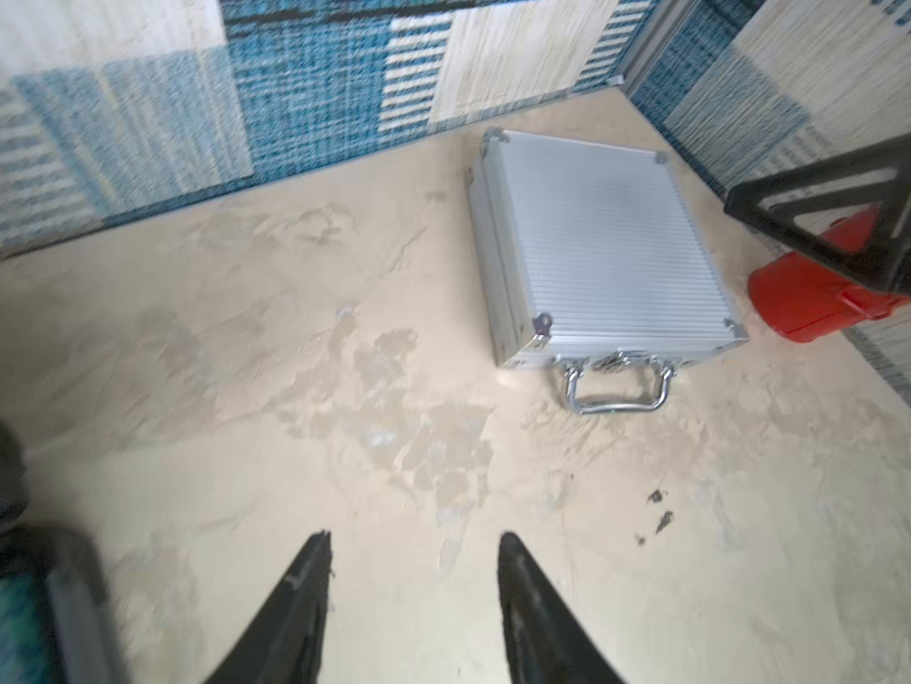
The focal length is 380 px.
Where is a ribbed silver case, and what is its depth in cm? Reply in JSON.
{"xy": [601, 281], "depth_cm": 31.2}
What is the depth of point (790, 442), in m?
0.364
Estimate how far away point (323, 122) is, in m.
0.368
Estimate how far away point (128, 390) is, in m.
0.260
